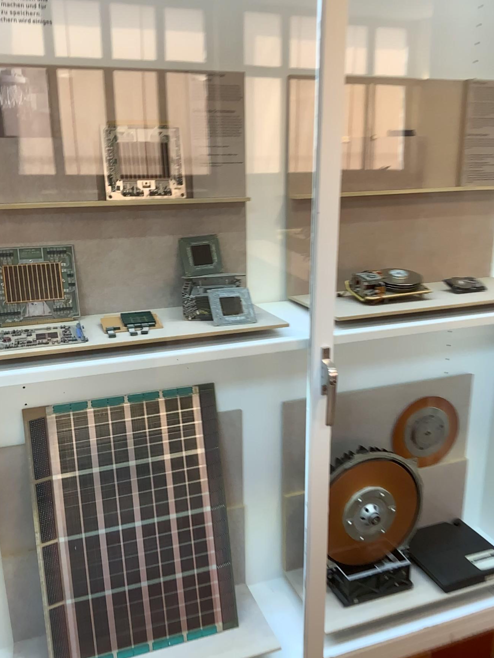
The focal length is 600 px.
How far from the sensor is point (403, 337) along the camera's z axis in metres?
1.96

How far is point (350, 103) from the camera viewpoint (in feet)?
5.50

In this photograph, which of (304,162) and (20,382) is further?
(304,162)

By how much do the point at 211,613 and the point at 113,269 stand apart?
3.36 ft

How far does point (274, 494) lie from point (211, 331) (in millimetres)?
765

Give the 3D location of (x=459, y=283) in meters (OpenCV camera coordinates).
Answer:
(0.64, -0.14, 1.80)

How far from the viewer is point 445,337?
2.01 meters

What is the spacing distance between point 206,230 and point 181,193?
0.62 feet

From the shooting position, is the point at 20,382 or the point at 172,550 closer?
the point at 20,382

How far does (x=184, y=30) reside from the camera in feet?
4.83

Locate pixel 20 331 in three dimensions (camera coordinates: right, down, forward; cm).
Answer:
(-50, 1, 134)

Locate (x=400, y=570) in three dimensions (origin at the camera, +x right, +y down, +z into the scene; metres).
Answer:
(0.48, 0.76, 1.90)

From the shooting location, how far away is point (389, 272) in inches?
70.3

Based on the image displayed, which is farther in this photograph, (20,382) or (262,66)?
(262,66)

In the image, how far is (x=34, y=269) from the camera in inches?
57.2

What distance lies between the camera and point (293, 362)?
1.86 metres

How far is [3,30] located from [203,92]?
1.56 feet

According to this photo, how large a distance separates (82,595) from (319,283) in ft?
3.46

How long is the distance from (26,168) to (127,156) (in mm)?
240

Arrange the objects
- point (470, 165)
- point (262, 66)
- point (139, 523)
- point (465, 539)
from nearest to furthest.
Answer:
1. point (262, 66)
2. point (139, 523)
3. point (470, 165)
4. point (465, 539)

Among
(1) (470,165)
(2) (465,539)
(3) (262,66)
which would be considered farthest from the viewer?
(2) (465,539)

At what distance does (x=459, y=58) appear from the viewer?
1.74 meters

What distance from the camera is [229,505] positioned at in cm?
183
